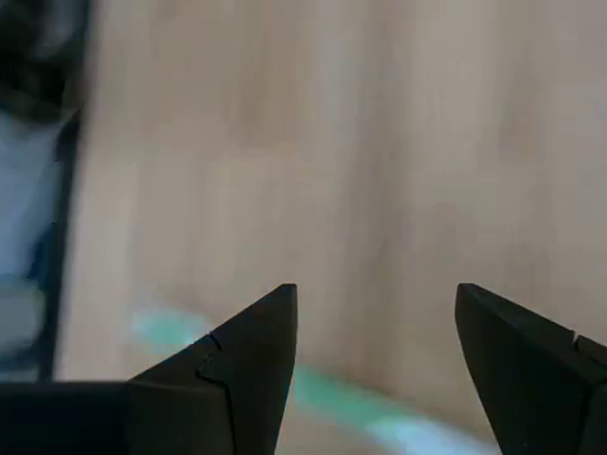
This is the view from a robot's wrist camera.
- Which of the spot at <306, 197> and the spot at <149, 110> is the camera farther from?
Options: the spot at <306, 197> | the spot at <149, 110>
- the spot at <149, 110>
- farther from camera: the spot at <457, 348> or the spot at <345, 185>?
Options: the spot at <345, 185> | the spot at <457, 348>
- the spot at <345, 185>
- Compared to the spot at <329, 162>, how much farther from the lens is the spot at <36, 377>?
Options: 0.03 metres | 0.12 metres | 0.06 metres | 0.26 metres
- 0.06 metres
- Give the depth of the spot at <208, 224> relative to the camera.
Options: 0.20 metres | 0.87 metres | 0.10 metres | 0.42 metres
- 0.20 metres
